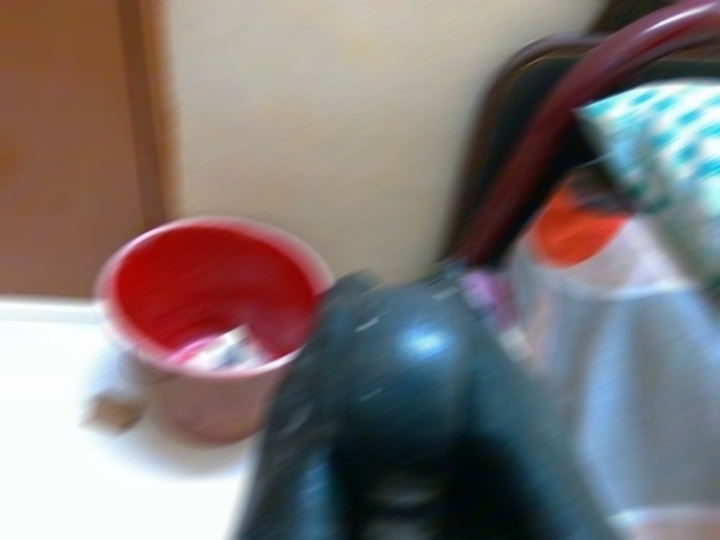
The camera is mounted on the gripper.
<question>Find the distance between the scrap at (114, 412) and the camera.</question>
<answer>71.9 centimetres</answer>
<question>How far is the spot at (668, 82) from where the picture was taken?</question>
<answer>46.3 centimetres</answer>
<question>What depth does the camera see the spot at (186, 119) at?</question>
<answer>61.8 centimetres</answer>
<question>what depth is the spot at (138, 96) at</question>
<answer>59.5 centimetres</answer>
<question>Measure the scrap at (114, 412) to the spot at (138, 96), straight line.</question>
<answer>48.3 centimetres</answer>
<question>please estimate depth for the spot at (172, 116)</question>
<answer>61.2 centimetres</answer>
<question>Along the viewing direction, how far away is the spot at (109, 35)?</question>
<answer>54.0 centimetres</answer>
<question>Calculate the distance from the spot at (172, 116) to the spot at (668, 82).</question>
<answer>58.6 centimetres</answer>
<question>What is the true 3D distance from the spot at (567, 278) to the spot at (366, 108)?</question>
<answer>33.9 centimetres</answer>
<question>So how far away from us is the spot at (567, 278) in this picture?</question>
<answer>51.3 centimetres</answer>
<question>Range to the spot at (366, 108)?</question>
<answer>62.3 centimetres</answer>
